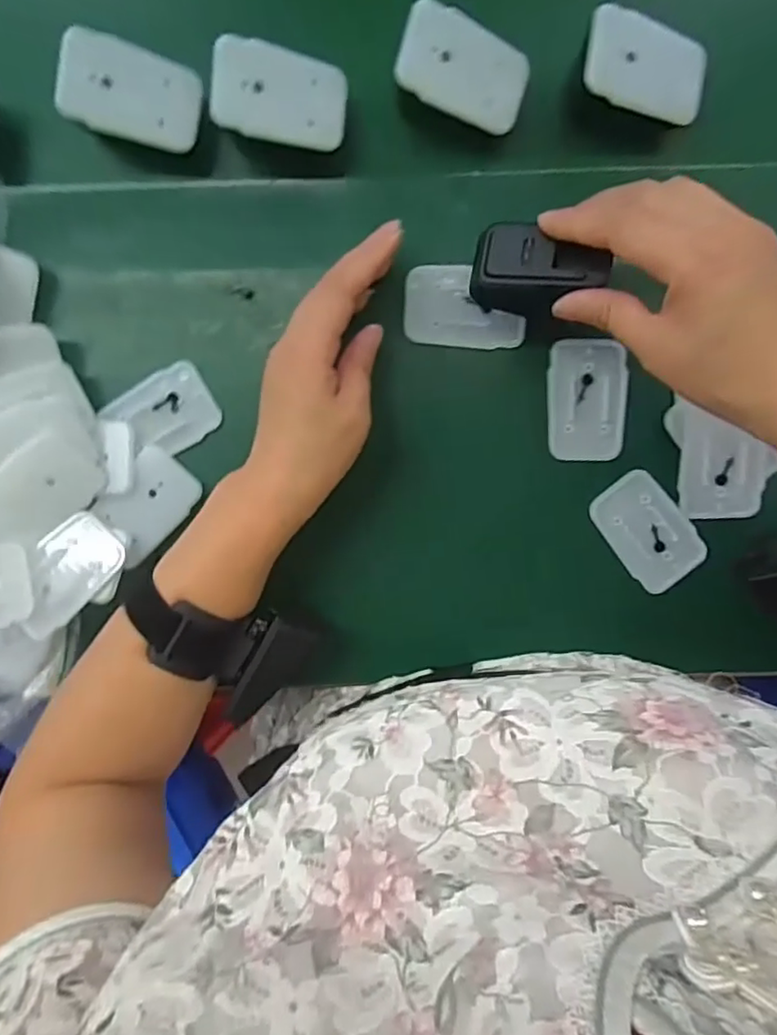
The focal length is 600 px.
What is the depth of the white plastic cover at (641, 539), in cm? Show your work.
Edge pixels: (610, 486), (684, 578)
Actual size ≈ 7.1 cm
Size in the image = √((684 - 610)² + (578 - 486)²) = 118 px
Distance = focal length × actual size / size in the image = 600 × 7.1 / 118 = 36.1 cm
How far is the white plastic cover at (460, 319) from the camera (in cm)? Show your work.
Edge pixels: (403, 321), (526, 321)
Actual size ≈ 7.2 cm
Size in the image = 526 - 403 = 123 px
Distance = focal length × actual size / size in the image = 600 × 7.2 / 123 = 35.1 cm
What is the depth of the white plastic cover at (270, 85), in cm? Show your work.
Edge pixels: (210, 79), (346, 108)
Actual size ≈ 7.3 cm
Size in the image = √((346 - 210)² + (108 - 79)²) = 139 px
Distance = focal length × actual size / size in the image = 600 × 7.3 / 139 = 31.5 cm
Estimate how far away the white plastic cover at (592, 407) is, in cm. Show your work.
Edge pixels: (587, 338), (587, 462)
Actual size ≈ 7.3 cm
Size in the image = 462 - 338 = 124 px
Distance = focal length × actual size / size in the image = 600 × 7.3 / 124 = 35.3 cm
